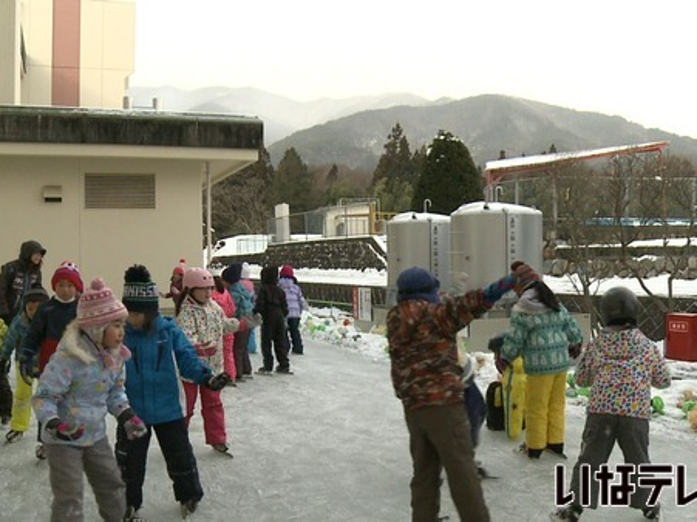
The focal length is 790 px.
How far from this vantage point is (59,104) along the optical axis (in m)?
24.3

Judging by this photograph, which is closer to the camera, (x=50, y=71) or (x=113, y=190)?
(x=113, y=190)

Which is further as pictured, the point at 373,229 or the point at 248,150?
the point at 373,229

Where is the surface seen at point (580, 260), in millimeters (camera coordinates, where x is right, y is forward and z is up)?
(5996, 20457, 20)

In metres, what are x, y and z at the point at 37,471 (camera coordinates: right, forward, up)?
(-2.52, 6.36, -1.71)

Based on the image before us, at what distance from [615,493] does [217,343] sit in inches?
139

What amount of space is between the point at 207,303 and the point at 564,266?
64.0ft

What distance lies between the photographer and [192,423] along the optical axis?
8038 mm

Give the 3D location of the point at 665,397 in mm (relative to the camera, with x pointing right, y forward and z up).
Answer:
(3573, 8930, -1543)

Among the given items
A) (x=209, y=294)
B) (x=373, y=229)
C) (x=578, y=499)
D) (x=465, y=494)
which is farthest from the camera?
(x=373, y=229)

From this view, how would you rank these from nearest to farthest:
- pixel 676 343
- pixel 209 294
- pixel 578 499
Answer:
pixel 578 499 < pixel 209 294 < pixel 676 343

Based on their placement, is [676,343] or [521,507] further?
[676,343]

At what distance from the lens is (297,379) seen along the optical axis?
1092 cm

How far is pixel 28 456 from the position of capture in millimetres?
6806

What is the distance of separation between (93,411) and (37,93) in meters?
22.2

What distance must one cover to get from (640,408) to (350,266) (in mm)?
24429

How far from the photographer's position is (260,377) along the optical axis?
1105 centimetres

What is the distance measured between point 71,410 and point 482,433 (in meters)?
4.23

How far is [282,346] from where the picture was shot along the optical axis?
11.4m

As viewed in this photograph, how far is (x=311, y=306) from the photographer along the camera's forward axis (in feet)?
83.3

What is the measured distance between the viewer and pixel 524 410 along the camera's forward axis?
7.00 m

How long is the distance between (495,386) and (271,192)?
205 feet

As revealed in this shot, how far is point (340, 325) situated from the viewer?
680 inches
